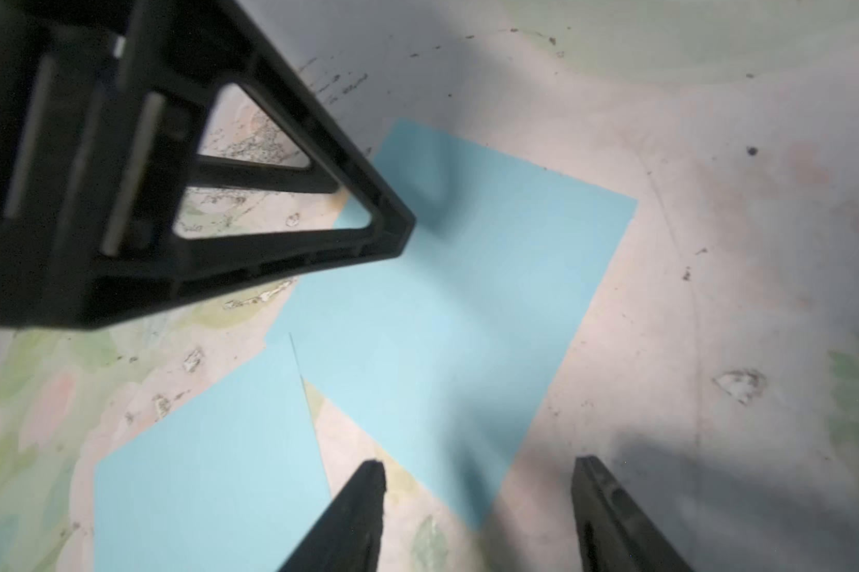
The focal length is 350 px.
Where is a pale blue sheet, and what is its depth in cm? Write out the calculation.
Location: (432, 338)
Edge pixels: (372, 436), (509, 156)
Size in the image = sqrt((509 - 372)^2 + (436 - 156)^2) = 312 px
True size ≈ 11.8 cm
Distance = focal length * true size / size in the image = 350 * 11.8 / 312 = 13.2 cm
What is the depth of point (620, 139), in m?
0.136
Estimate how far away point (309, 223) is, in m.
0.171
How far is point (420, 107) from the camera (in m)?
0.171
